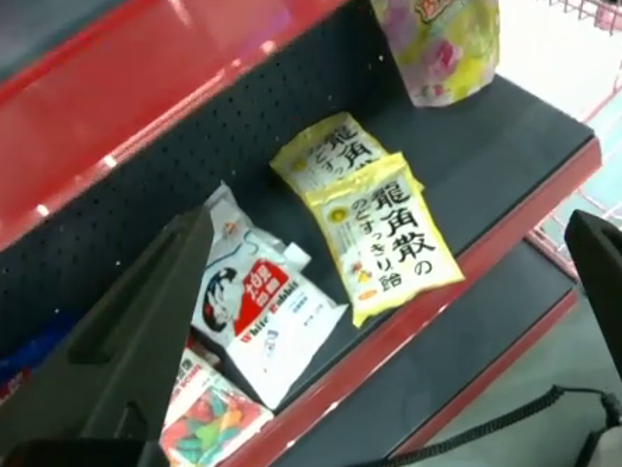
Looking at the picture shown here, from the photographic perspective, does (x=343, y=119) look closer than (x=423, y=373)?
Yes

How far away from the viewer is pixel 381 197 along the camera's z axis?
56.6 cm

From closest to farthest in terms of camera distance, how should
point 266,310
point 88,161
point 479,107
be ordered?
point 88,161
point 266,310
point 479,107

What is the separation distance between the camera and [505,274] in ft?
2.905

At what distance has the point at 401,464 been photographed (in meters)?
0.813

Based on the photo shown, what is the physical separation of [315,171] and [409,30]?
0.210 meters

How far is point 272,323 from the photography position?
1.711 feet

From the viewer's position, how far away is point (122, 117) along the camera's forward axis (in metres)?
0.182

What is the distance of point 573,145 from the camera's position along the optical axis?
54.9cm

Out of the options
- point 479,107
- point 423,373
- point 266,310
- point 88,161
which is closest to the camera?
point 88,161

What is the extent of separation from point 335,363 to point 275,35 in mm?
389

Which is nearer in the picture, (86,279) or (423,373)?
(86,279)

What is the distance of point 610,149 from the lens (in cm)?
102.1

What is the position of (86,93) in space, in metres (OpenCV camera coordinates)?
(-0.079, -0.050, 0.175)

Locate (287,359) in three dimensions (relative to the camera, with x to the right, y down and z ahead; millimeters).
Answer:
(-25, 139, 511)

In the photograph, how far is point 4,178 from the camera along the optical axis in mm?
175

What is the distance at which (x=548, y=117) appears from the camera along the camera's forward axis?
0.579 metres

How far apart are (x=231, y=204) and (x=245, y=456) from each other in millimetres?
305

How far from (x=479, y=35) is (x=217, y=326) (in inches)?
19.07

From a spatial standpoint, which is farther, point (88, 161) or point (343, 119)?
point (343, 119)

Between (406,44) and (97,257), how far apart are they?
1.552ft

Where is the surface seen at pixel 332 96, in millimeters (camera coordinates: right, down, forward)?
(32, -191, 658)

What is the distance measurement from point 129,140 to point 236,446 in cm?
40.6
